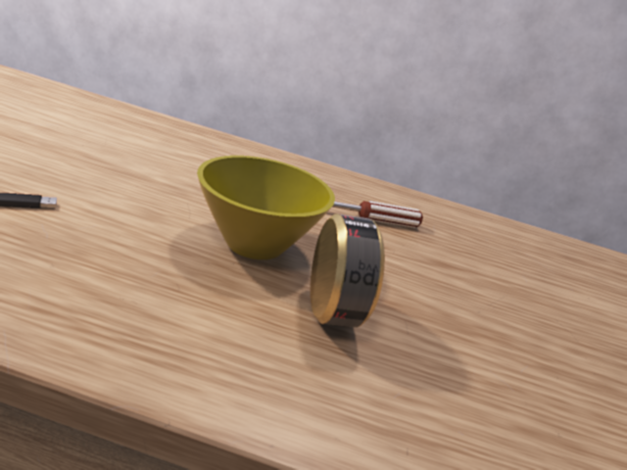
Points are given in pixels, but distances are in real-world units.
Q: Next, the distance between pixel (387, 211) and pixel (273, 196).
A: 150 mm.
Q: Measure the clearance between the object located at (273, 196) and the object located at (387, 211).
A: 69 mm.
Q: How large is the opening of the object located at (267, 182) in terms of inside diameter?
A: 115 mm.
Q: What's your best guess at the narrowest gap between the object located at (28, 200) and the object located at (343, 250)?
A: 234 mm.
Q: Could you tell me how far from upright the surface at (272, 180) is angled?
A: 27 degrees.
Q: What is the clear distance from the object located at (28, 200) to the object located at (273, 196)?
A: 130 mm.
